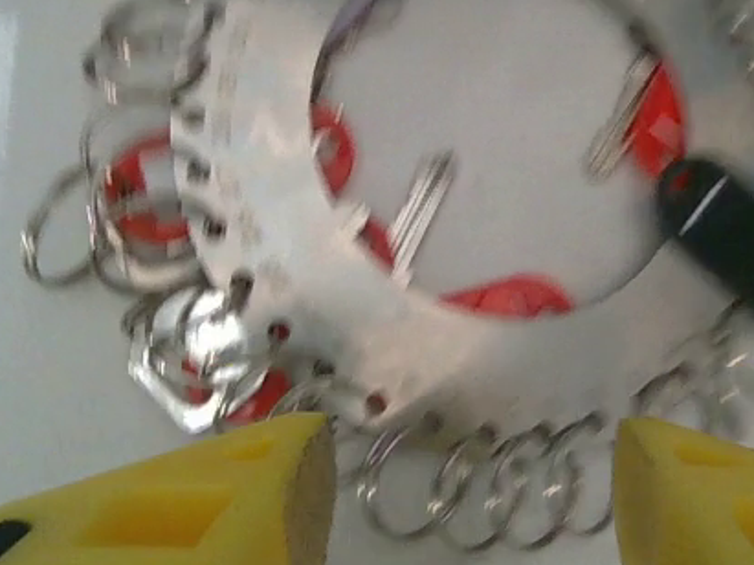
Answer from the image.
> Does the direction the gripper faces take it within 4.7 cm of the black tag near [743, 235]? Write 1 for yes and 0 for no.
0
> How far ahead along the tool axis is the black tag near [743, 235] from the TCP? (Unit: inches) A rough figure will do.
3 in.
